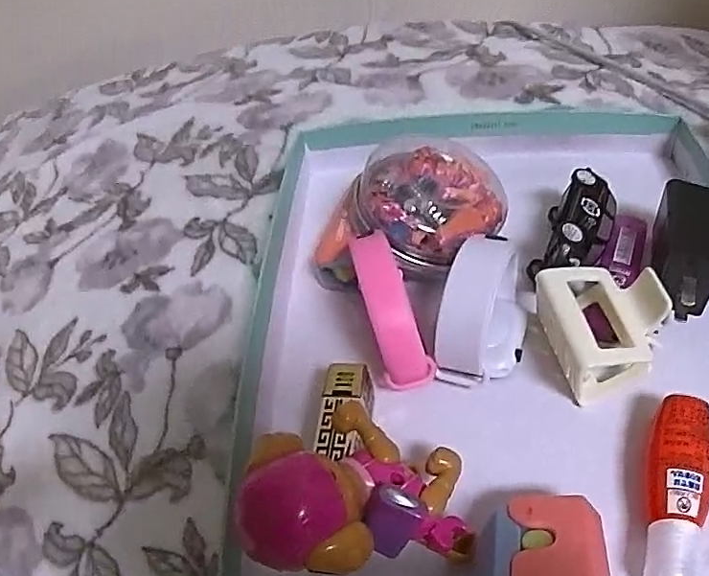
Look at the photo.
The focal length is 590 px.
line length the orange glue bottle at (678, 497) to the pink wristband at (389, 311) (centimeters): 12.3
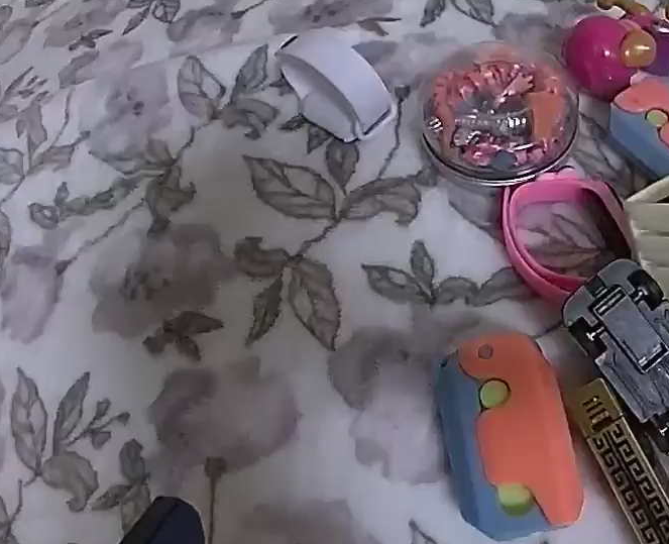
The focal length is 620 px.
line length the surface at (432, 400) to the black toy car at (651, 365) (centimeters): 8.0
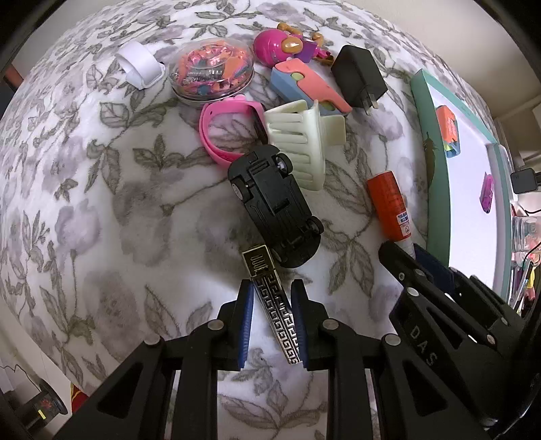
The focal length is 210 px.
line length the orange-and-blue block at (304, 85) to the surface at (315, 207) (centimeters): 9.6
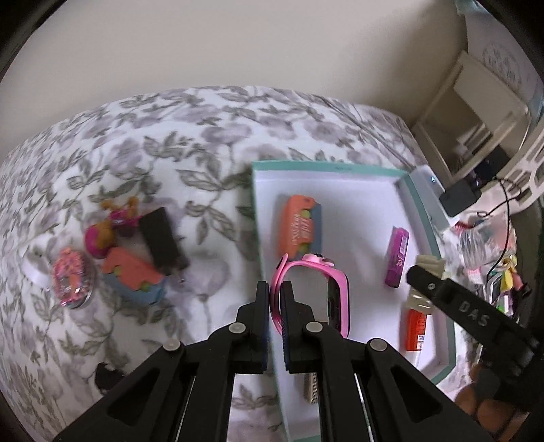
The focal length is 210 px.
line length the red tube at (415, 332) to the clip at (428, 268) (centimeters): 8.7
